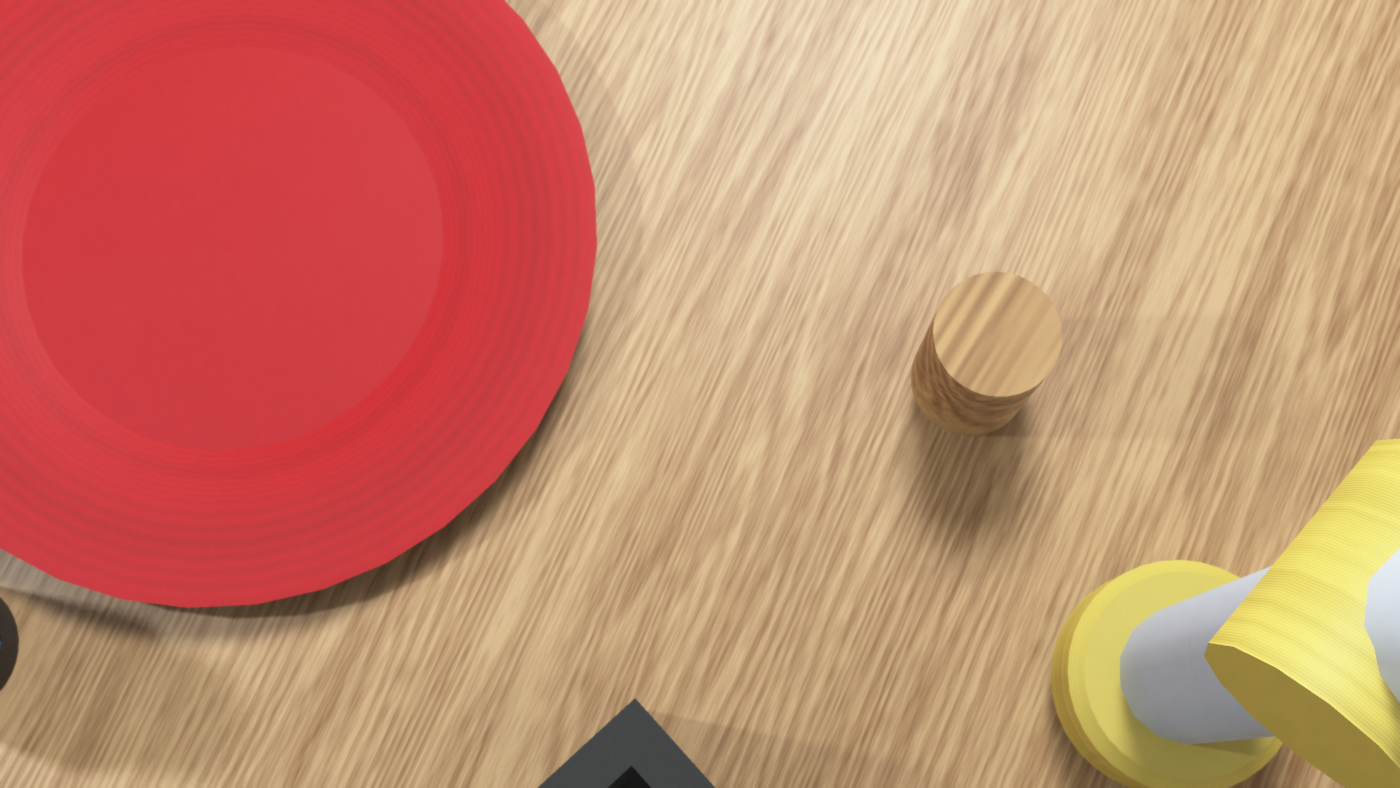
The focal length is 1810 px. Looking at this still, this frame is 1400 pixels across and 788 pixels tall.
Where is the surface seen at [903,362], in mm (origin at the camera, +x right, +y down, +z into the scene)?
(66, -10, 586)

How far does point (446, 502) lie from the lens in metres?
0.56

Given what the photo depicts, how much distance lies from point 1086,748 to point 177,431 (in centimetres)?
30.0

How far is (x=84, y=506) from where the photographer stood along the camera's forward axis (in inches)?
22.27

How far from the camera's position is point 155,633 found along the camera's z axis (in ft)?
1.86

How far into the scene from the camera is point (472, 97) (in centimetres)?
59.5

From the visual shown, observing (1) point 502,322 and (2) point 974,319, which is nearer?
(2) point 974,319

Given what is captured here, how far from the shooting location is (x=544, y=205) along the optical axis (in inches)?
23.04

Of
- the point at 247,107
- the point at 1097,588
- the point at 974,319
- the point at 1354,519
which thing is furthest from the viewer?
the point at 247,107

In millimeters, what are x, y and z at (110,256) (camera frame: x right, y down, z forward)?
(-192, -45, 591)

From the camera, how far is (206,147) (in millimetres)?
599

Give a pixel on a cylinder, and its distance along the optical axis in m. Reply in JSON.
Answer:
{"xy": [985, 353], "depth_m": 0.526}

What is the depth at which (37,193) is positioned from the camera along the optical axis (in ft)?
1.95

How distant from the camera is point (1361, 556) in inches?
13.93

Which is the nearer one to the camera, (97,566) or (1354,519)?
(1354,519)

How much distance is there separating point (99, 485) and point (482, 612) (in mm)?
127

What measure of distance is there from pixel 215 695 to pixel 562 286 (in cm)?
16.8

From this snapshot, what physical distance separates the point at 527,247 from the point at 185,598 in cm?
15.3
